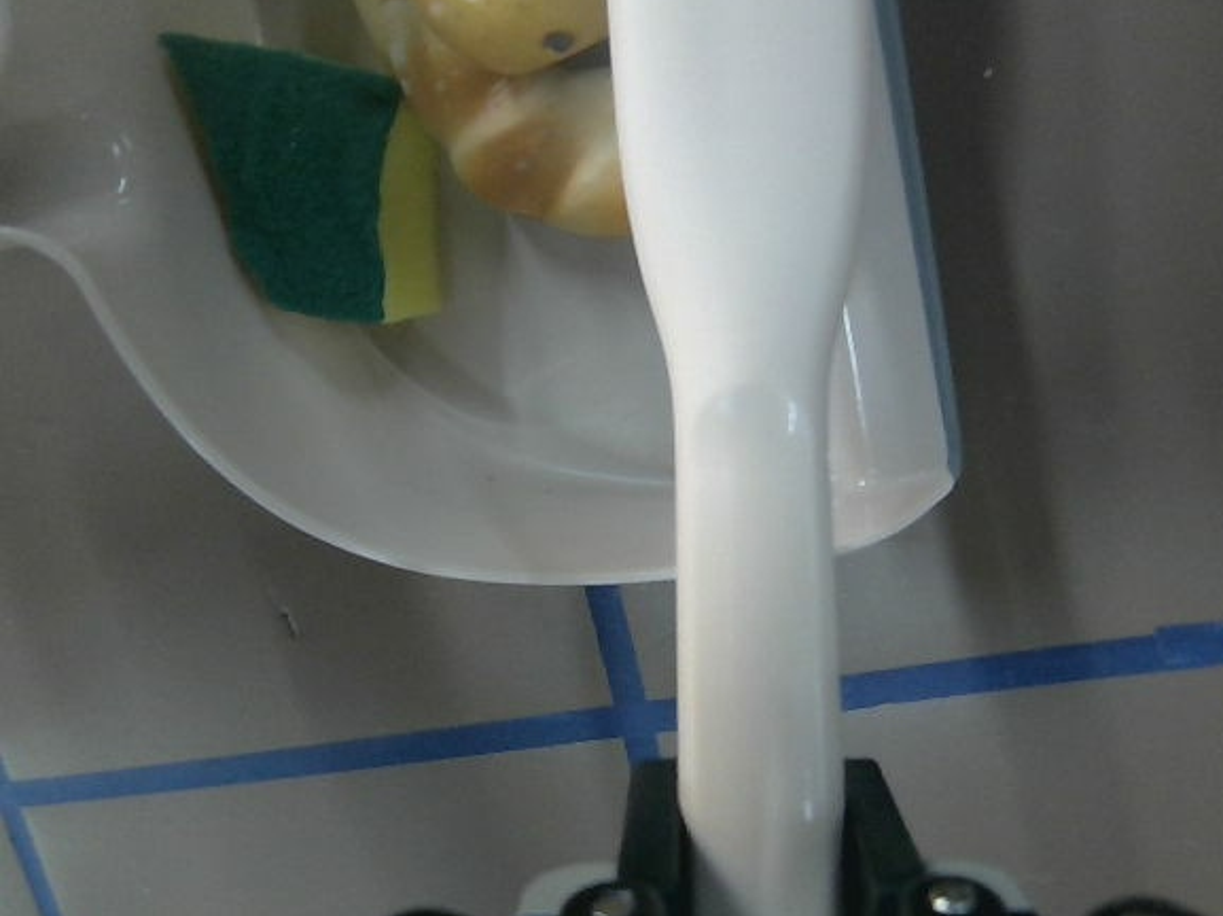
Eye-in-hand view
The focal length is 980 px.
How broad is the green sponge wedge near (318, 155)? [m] 0.051 metres
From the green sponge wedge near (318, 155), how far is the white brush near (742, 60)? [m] 0.123 metres
